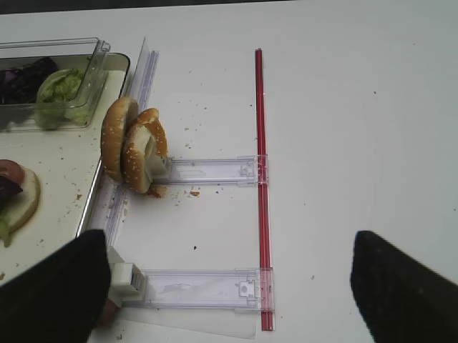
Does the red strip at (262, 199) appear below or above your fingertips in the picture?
In the picture, the red strip at (262, 199) is above the fingertips.

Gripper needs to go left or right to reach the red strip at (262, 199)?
The red strip at (262, 199)? right.

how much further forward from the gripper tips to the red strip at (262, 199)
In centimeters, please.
23.1 cm more.

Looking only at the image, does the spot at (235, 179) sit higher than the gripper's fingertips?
Yes.

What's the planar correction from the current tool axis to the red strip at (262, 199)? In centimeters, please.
Move 3.6 cm to the right and 10.1 cm down.

